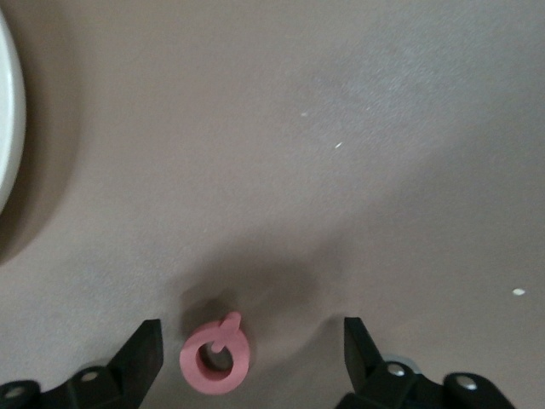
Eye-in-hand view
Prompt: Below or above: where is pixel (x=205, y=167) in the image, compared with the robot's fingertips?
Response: above

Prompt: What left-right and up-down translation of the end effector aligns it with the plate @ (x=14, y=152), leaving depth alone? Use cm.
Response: 10.4 left, 8.5 up

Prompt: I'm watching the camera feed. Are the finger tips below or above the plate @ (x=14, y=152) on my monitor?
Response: below

